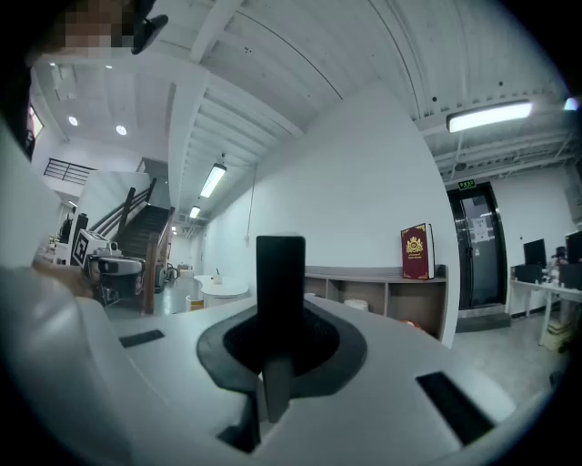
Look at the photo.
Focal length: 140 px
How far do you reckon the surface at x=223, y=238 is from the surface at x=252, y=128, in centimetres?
208.4 cm
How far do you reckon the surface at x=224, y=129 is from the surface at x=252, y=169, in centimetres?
83.7 cm
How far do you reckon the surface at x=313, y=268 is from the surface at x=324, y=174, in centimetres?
74.6 cm
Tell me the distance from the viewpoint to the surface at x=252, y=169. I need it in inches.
87.6 in
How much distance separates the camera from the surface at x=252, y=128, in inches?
59.8 in
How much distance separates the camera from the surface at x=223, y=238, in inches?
105.2 in
